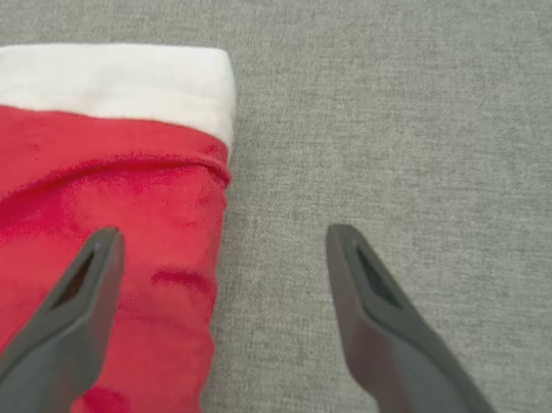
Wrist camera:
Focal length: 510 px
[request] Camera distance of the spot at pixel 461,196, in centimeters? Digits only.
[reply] 16.5
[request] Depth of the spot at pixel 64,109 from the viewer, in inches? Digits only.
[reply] 5.4
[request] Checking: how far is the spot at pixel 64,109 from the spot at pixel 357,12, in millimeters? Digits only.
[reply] 128
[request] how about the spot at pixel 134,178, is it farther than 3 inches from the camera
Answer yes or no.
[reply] yes
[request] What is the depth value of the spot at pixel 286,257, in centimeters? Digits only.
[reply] 15.5
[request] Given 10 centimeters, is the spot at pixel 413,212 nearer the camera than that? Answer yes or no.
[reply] no
